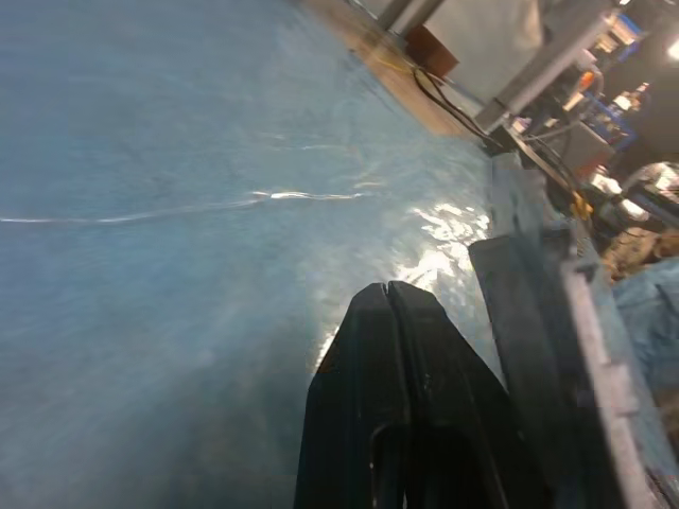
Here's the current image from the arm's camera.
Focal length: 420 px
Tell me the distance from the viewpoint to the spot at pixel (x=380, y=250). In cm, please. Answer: It's 20.9 centimetres away.
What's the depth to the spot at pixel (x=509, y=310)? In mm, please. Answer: Around 83 millimetres.
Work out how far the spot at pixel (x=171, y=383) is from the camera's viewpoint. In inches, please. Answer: The spot at pixel (x=171, y=383) sits about 3.8 inches away.
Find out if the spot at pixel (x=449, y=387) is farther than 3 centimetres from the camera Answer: yes
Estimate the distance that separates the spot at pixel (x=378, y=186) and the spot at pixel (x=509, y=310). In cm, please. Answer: 19.2 centimetres
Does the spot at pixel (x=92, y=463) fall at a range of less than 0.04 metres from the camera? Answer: no
